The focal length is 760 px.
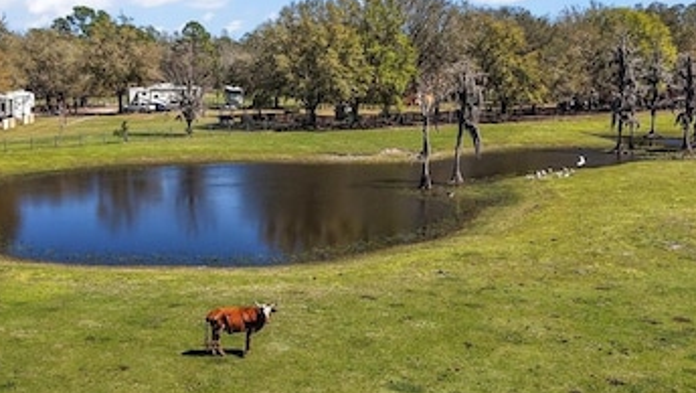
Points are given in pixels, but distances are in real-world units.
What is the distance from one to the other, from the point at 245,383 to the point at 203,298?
28.0ft

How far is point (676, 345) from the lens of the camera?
77.7 ft

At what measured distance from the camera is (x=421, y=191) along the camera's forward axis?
5801cm

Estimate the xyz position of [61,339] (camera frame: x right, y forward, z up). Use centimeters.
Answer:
(-885, 2345, -440)

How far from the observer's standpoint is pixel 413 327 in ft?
82.4

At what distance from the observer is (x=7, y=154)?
70986 mm

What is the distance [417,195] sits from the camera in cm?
5651

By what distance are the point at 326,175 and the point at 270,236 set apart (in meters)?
23.6

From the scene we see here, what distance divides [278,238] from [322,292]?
13.8 metres

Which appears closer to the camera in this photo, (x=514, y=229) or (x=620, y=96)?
(x=514, y=229)

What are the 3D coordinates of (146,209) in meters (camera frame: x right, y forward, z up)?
(-13.63, 51.10, -0.88)

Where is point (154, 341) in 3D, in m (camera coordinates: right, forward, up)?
(-5.91, 23.32, -4.40)

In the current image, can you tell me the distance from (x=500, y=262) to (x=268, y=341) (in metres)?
14.9

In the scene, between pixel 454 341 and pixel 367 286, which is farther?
pixel 367 286

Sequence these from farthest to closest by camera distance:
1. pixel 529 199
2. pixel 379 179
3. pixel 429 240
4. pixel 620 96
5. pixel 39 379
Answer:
pixel 620 96
pixel 379 179
pixel 529 199
pixel 429 240
pixel 39 379

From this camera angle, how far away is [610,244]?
126ft

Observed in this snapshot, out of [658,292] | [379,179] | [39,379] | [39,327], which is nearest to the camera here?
[39,379]

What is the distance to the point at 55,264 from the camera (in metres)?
35.8

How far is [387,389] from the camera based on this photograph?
2011 cm

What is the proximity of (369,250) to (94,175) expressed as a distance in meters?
35.3

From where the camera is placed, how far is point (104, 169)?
228 feet

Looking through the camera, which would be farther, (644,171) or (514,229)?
(644,171)

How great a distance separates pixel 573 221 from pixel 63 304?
2915 cm
